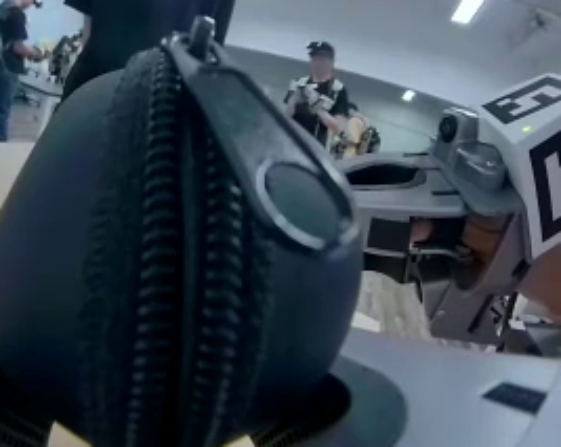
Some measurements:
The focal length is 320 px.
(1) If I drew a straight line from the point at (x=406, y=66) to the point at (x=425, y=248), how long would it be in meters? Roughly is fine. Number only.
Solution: 4.7
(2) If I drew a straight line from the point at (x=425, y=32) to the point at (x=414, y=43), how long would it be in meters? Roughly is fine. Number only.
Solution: 0.2
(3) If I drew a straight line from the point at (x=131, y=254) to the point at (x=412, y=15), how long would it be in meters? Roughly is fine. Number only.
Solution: 5.1
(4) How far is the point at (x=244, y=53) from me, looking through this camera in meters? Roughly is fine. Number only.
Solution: 4.1
